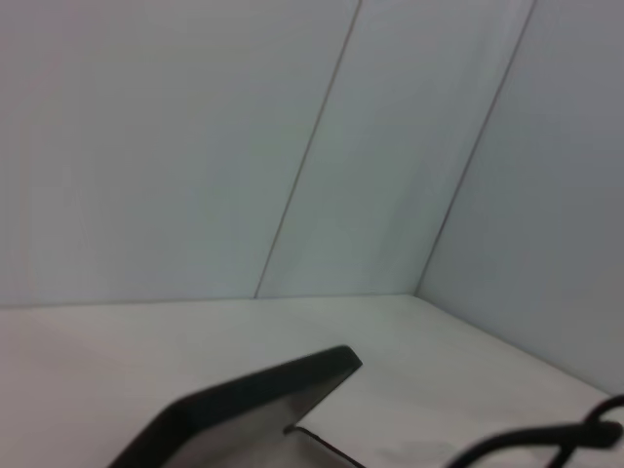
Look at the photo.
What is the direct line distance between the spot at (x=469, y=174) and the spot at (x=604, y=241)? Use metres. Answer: 0.203 metres
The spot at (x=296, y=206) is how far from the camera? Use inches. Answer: 24.4 inches
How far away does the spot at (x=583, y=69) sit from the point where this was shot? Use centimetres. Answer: 78.5 centimetres
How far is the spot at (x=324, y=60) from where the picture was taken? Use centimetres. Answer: 55.3 centimetres
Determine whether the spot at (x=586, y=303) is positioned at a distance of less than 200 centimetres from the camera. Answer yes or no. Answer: Yes
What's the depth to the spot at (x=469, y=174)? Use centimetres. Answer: 88.0 centimetres
